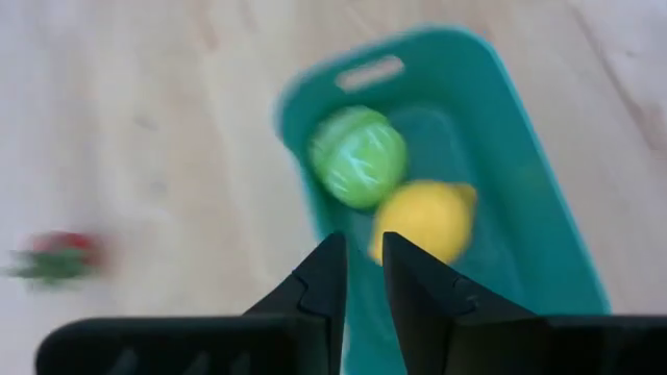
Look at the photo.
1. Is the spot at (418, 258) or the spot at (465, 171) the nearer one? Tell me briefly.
Going with the spot at (418, 258).
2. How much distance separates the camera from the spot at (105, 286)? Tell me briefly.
Maybe 0.225 meters.
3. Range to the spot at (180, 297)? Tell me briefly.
It's about 0.214 meters away.
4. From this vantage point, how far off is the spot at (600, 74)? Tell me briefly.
I'd estimate 0.190 meters.
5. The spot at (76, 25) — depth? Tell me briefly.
It's roughly 0.269 meters from the lens.
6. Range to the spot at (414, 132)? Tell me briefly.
0.200 meters or so.
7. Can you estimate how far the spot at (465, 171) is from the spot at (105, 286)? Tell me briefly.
It's about 0.243 meters.
